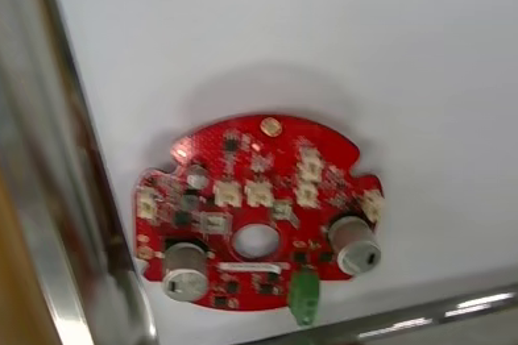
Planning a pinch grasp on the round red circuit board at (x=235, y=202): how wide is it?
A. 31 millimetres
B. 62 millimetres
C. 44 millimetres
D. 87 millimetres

D. 87 millimetres

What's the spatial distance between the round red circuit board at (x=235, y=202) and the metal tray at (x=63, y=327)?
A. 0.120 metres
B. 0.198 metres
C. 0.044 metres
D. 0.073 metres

D. 0.073 metres

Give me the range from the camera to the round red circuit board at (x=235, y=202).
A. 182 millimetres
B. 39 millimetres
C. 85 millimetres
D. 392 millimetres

A. 182 millimetres

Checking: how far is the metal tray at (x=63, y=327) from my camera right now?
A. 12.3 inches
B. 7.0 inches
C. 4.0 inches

B. 7.0 inches

